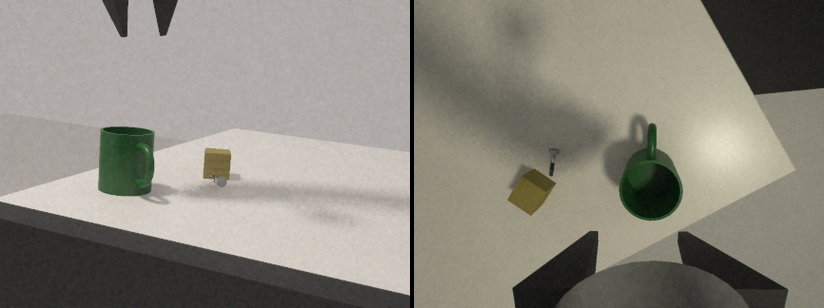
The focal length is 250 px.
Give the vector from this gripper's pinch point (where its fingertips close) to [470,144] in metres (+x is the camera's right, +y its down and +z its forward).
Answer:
(-0.231, -0.064, 0.216)

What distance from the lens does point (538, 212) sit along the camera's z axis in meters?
0.376

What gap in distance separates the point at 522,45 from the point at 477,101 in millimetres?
103

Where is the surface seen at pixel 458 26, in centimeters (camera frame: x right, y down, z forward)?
(-21.7, -17.3, 33.7)

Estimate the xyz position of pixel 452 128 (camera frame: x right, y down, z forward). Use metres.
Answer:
(-0.245, -0.037, 0.366)

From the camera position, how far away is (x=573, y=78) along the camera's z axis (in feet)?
1.090

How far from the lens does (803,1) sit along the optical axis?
484 millimetres

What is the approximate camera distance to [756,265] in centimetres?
118.2

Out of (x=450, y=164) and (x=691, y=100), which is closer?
(x=691, y=100)

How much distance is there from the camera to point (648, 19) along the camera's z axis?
308 mm

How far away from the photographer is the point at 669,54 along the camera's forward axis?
31.3 centimetres

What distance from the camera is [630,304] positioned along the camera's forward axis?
6.3cm

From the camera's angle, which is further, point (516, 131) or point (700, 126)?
point (516, 131)

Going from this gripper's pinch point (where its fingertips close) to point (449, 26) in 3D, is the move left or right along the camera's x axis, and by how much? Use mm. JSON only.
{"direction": "left", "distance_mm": 243}

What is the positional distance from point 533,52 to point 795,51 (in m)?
0.601

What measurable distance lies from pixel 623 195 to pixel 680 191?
0.206 feet

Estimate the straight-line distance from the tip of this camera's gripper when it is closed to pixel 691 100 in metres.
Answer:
0.222

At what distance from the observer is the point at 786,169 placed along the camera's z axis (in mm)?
323

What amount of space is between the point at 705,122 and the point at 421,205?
45.1cm

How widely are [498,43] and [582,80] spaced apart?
125 mm

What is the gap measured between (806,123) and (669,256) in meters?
0.845

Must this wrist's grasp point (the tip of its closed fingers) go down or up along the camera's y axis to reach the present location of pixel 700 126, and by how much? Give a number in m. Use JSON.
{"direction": "up", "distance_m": 0.086}

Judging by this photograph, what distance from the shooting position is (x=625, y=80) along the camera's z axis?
325 millimetres

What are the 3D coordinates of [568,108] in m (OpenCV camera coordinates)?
(-0.070, -0.062, 0.341)
